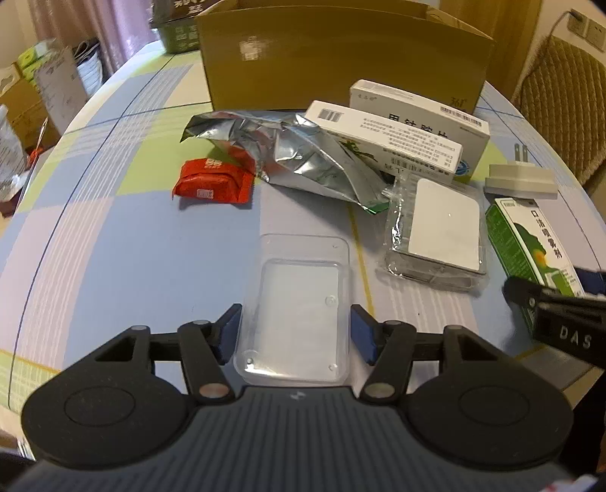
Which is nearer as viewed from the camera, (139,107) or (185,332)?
(185,332)

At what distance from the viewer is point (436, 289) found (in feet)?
0.578

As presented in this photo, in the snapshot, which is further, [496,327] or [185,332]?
[496,327]

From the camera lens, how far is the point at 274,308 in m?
0.172

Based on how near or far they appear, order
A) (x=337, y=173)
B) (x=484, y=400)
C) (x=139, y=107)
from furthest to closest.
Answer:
(x=139, y=107), (x=337, y=173), (x=484, y=400)

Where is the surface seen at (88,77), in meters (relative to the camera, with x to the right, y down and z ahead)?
(-1.065, -0.834, 0.955)

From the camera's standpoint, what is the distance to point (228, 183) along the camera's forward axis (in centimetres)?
21.1

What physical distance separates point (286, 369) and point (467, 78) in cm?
35.7

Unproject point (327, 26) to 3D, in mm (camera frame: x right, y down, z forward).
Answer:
(29, -211, 217)

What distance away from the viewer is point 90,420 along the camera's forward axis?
0.130 feet

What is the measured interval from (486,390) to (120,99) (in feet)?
1.784

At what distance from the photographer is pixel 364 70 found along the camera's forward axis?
0.852 ft

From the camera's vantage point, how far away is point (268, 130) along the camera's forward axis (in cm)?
19.3

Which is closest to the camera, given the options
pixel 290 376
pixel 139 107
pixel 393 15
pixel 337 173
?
pixel 290 376

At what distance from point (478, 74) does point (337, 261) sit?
0.291 m

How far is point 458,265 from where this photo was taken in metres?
0.156

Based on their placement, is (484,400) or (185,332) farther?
(185,332)

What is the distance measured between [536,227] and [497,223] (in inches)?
1.49

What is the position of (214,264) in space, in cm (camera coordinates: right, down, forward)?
(-5.7, 1.6, 19.0)

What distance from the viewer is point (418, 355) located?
0.089 m

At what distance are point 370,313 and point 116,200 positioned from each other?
244 mm

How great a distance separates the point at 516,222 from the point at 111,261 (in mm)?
321

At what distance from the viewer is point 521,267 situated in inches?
6.30
